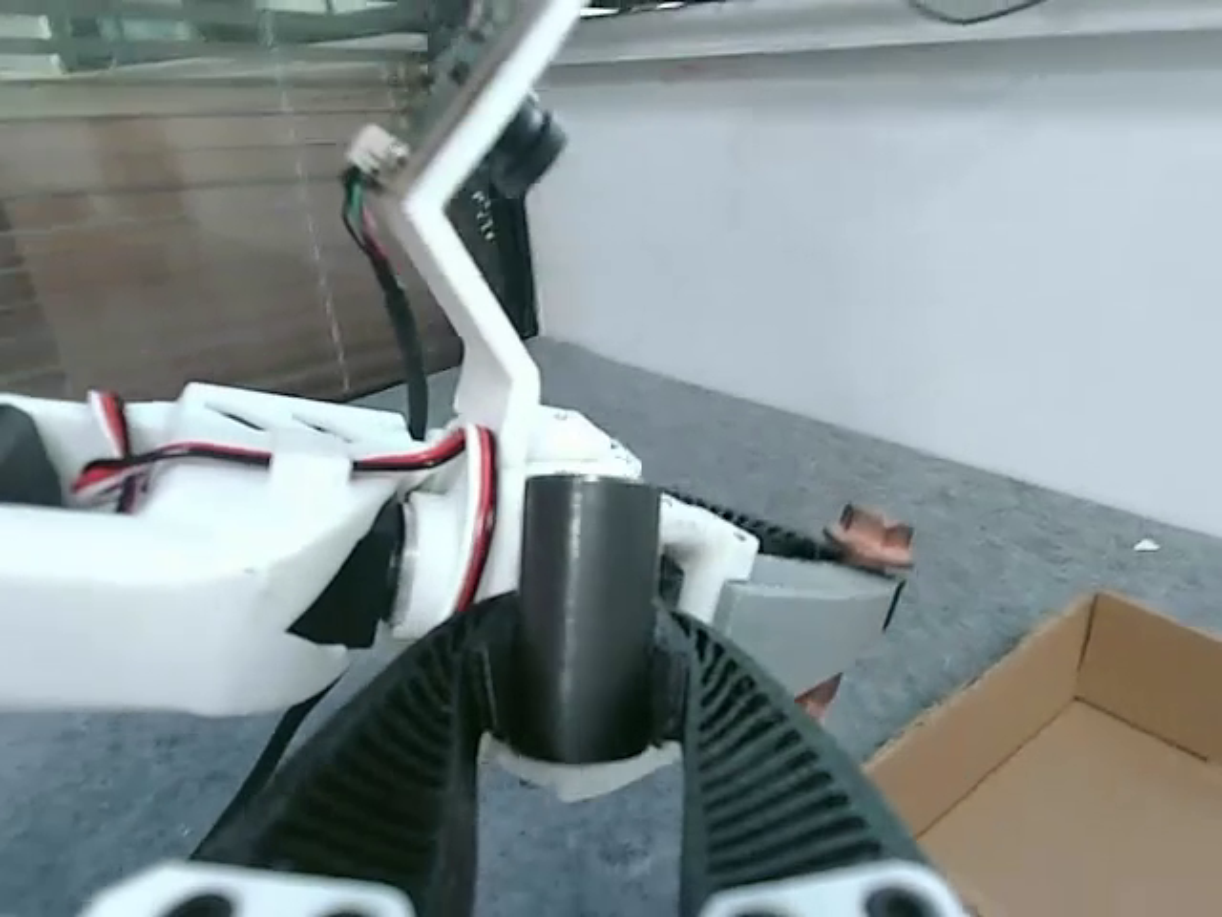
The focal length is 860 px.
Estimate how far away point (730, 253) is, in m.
0.622
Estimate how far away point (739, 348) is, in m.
0.645
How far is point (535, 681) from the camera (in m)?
0.114
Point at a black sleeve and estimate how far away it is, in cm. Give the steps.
Position in the image: (589, 602)
Opposite edges: (584, 763), (592, 477)
Apparent size = sqrt((592 - 584)^2 + (763 - 477)^2) = 286 px
Physical size ≈ 3.7 cm
Distance = focal length * physical size / apparent size = 860 * 3.7 / 286 = 11.1 cm
